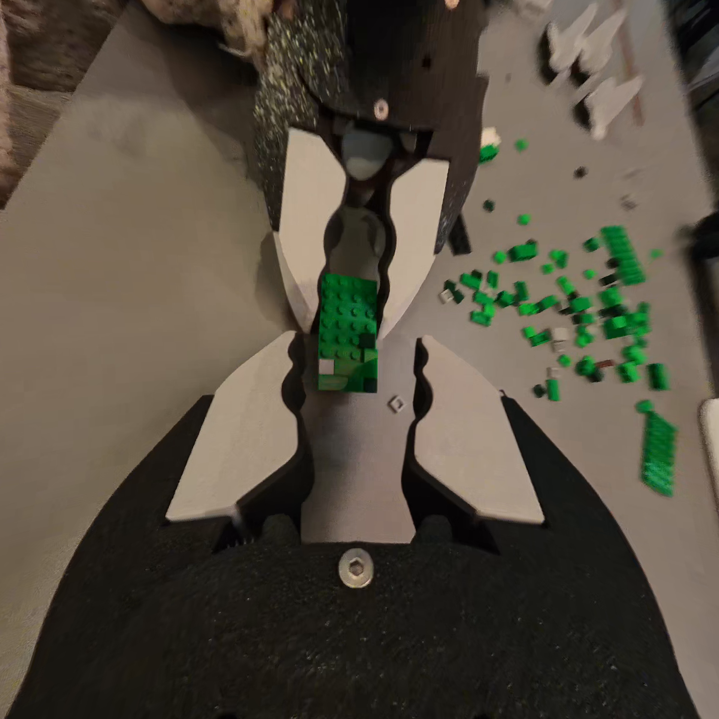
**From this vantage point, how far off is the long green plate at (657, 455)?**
10.0 inches, roughly.

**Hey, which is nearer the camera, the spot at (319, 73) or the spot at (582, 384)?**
I'd say the spot at (319, 73).

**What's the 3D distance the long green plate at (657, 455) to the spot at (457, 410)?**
Best guess: 11.3 inches.

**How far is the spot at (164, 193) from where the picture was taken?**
About 6.6 inches from the camera.

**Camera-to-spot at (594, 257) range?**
It's about 11.6 inches away.

